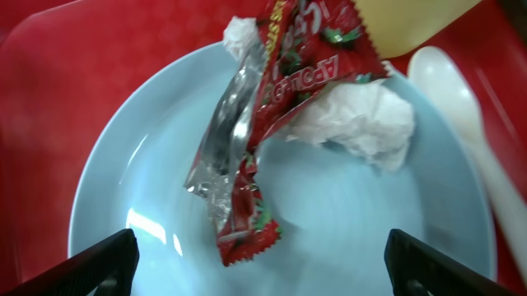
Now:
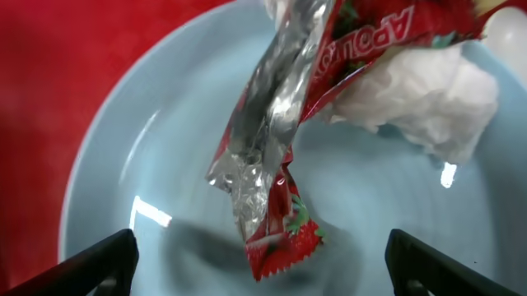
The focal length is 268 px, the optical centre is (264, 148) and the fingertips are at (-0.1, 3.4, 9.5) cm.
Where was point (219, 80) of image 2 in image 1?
[195, 109]
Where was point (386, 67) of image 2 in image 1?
[327, 96]
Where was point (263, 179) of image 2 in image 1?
[229, 187]
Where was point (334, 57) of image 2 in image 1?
[286, 89]
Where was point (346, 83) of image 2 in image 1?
[297, 109]
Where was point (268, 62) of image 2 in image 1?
[233, 94]
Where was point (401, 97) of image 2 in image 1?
[338, 120]
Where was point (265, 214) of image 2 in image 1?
[230, 213]
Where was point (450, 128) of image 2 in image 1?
[377, 144]
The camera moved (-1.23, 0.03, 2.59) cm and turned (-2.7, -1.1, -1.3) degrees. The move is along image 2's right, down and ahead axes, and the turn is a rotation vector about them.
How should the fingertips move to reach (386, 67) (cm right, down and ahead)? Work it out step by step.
Match in image 1: (327, 96)
Lens distortion: small
Without the rotation = (327, 96) rotated by (2.7, 1.1, 1.3) degrees = (334, 84)
Disparity in x = 334 - 386 = -52 px
Pixels from centre = 334 - 264 = 70 px
Depth = (focal length · move right - pixels from centre · move ahead) / disparity = (268 · (-1.23) - 70 · 2.59) / (-52) = (-329.64 - 181.3) / (-52) = -510.94 / (-52) = 9.8 cm
Right of the camera = (x - centre x) · depth / focal length = (386 - 264) · 9.8 / 268 = 4.5 cm
Down from the camera = (y - centre y) · depth / focal length = (67 - 148) · 9.8 / 268 = -3.0 cm
Offset = (right, down, depth) - fingertips = (4.5, -3.0, 9.8) - (-0.1, 3.4, 9.5) = (4.6, -6.4, 0.3) cm
If I closed now, would that point be between the fingertips? no
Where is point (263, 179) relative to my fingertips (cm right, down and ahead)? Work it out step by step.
Match in image 1: (229, 187)
Lens distortion: small
Without the rotation = (229, 187) rotated by (2.7, 1.1, 1.3) degrees = (234, 173)
Disparity in x = 234 - 263 = -29 px
Pixels from centre = 234 - 264 = -30 px
Depth = (focal length · move right - pixels from centre · move ahead) / disparity = (268 · (-1.23) - (-30) · 2.59) / (-29) = (-329.64 - (-77.7)) / (-29) = -251.94 / (-29) = 8.7 cm
Right of the camera = (x - centre x) · depth / focal length = (263 - 264) · 8.7 / 268 = 0.0 cm
Down from the camera = (y - centre y) · depth / focal length = (179 - 148) · 8.7 / 268 = 1.0 cm
Offset = (right, down, depth) - fingertips = (0.0, 1.0, 8.7) - (-0.1, 3.4, 9.5) = (0.1, -2.4, -0.8) cm
If I closed now, would that point be between the fingertips? no
